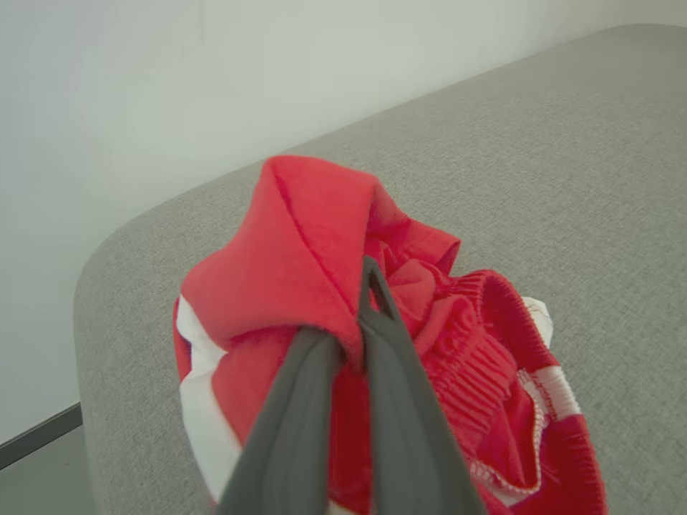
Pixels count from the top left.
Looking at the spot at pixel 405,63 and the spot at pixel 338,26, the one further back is the spot at pixel 405,63.
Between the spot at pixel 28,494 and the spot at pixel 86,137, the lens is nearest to the spot at pixel 86,137.
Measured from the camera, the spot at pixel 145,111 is 0.328 m away.
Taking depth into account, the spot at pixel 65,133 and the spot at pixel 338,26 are 0.288 m apart.
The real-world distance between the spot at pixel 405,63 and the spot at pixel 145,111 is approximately 0.307 m.
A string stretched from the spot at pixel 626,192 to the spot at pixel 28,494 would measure 0.730 m.
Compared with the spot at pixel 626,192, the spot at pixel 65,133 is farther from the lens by 0.061 m.
